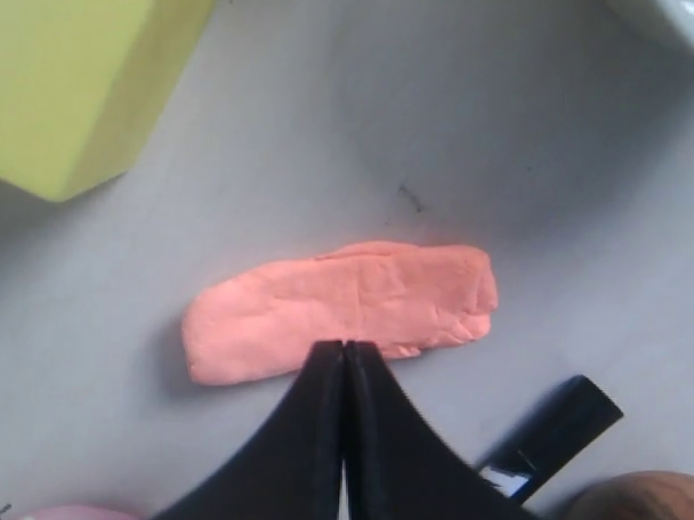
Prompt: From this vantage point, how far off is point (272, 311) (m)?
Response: 0.157m

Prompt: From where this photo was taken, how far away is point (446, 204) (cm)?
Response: 16.7cm

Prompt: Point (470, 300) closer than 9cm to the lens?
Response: no

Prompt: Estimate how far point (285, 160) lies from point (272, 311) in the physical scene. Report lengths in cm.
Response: 4.3cm

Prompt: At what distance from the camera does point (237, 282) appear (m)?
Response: 0.155m

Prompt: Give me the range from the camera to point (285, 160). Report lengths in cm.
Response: 15.6cm

